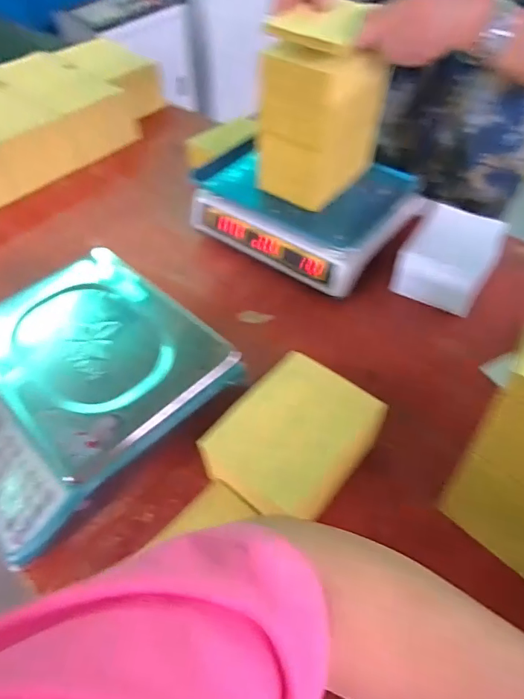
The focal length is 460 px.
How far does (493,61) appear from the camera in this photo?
61.8cm

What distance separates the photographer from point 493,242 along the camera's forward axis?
744 millimetres

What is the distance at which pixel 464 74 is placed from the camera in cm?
83.4

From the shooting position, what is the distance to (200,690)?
0.536ft

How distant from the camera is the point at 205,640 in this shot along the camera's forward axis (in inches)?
6.84

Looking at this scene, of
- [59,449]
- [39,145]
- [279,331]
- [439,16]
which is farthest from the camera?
[39,145]

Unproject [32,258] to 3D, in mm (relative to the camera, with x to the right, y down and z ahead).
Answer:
(-406, -161, 822)

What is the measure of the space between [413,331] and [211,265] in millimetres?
347

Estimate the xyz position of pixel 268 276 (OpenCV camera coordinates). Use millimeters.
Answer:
(11, -123, 781)

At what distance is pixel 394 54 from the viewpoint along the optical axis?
0.581 meters

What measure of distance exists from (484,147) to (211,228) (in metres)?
0.553

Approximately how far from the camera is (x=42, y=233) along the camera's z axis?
860 millimetres

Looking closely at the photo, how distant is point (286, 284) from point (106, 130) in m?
0.647

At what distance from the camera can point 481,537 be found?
1.651ft

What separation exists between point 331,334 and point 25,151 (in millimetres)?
774

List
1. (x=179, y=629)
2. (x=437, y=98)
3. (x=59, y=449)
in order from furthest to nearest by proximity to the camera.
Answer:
(x=437, y=98)
(x=59, y=449)
(x=179, y=629)

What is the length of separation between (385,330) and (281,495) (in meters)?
0.325

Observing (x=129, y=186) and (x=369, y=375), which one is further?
(x=129, y=186)

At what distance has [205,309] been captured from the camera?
2.356ft

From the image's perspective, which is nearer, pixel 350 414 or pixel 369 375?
pixel 350 414

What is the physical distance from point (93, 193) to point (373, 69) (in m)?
0.572

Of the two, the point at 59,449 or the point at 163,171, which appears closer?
the point at 59,449

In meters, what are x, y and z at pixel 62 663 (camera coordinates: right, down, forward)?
(-0.064, 0.101, 0.150)
